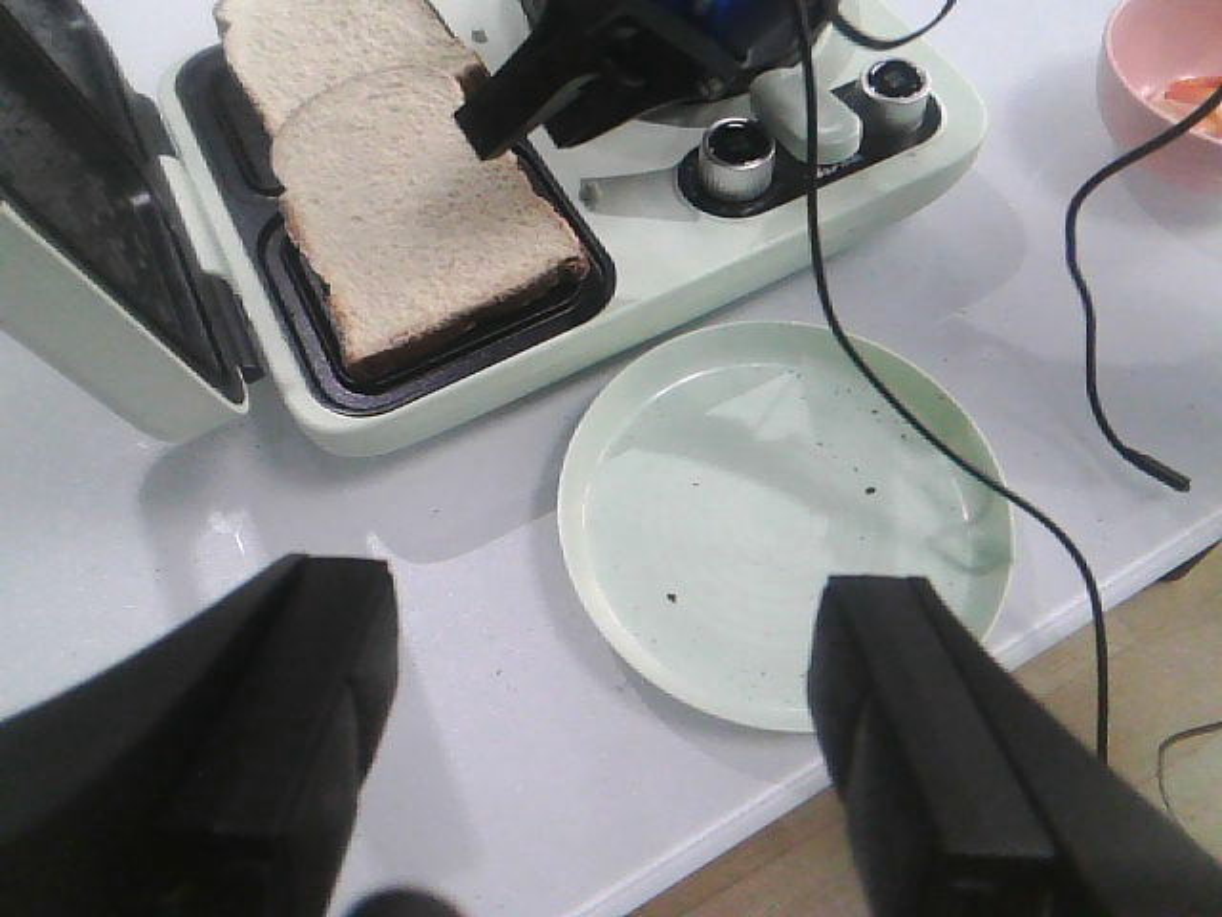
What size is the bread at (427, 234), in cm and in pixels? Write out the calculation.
Real size ≈ 11.4 cm
Edges: (353, 80), (470, 321)
Size in the image = √((470 - 353)² + (321 - 80)²) = 268 px
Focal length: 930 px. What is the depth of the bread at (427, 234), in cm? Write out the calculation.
Distance from the camera = focal length × real size / size in the image = 930 × 11.4 / 268 = 39.6 cm
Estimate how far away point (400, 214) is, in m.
0.364
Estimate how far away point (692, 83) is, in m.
0.325
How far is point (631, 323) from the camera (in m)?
0.404
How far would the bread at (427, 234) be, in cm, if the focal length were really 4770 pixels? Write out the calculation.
Distance from the camera = focal length × real size / size in the image = 4770 × 11.4 / 268 = 202.9 cm
